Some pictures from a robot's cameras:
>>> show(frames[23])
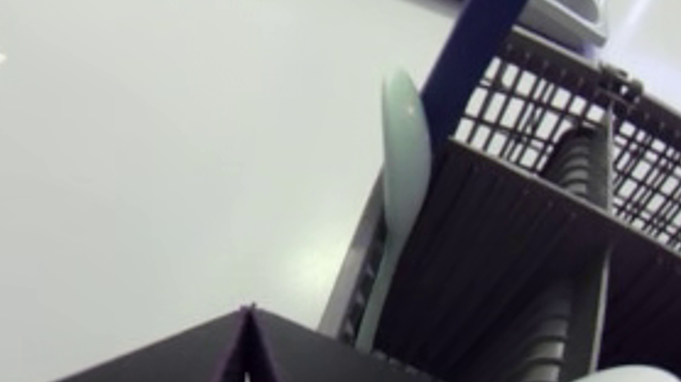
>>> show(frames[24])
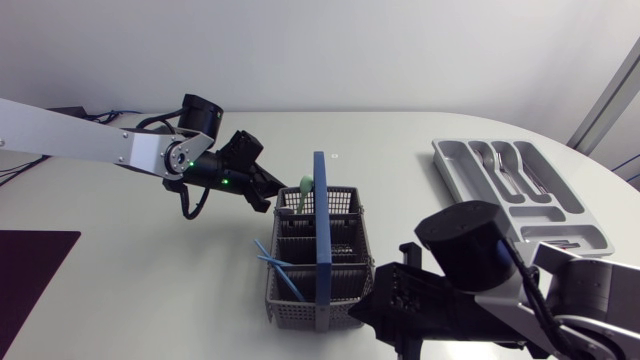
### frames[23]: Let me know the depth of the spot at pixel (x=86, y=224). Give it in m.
0.234

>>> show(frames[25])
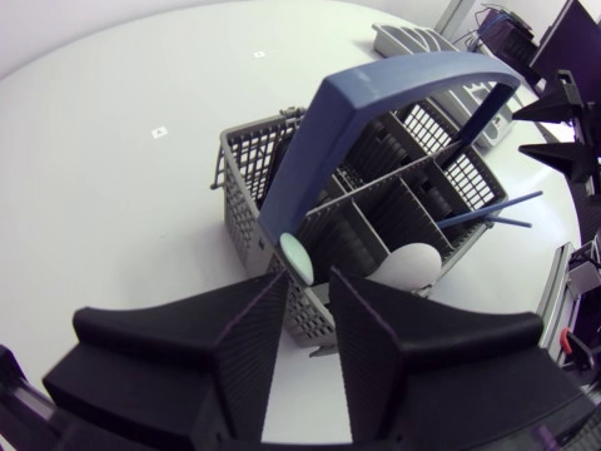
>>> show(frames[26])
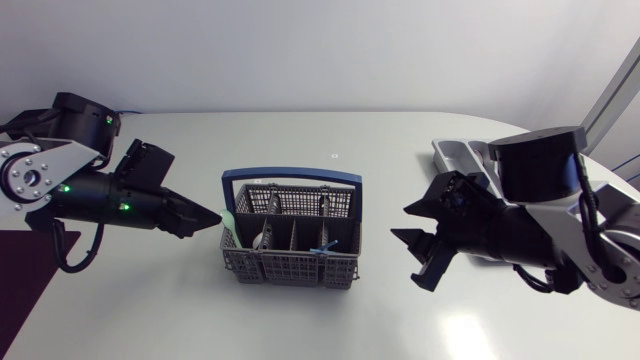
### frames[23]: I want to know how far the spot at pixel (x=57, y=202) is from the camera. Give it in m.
0.238

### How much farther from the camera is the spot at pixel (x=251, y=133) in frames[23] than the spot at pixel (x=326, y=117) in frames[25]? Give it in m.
0.207

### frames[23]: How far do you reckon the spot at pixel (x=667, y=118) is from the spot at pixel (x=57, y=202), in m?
0.267

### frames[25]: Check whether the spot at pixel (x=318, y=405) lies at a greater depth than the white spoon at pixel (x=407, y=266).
Yes

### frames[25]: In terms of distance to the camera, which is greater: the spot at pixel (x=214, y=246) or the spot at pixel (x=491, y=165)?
spot at pixel (x=491, y=165)

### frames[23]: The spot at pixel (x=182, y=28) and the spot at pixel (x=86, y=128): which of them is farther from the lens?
spot at pixel (x=182, y=28)

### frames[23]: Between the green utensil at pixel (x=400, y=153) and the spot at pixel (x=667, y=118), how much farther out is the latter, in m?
0.052

